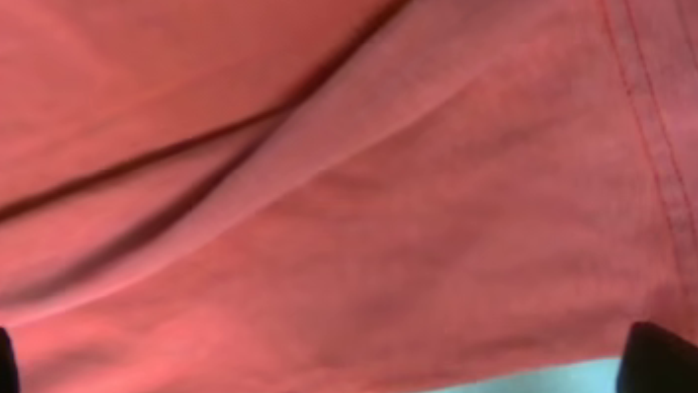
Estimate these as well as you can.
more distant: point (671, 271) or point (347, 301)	Point (347, 301).
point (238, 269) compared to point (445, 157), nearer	Point (445, 157).
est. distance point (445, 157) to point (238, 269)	92 millimeters.
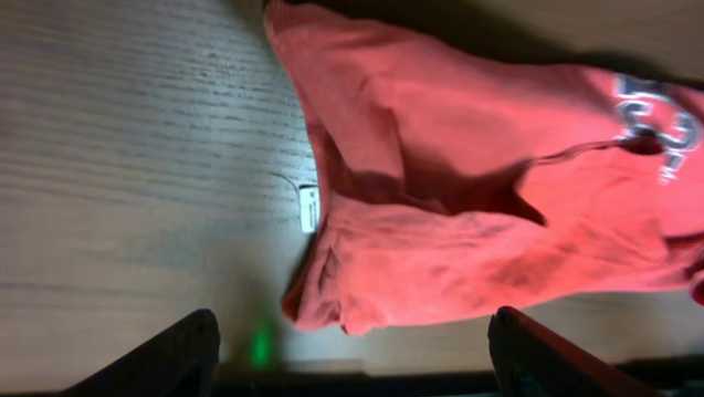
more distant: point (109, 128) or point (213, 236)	Point (213, 236).
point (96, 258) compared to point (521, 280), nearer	Point (96, 258).
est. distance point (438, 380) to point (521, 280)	182 millimeters.
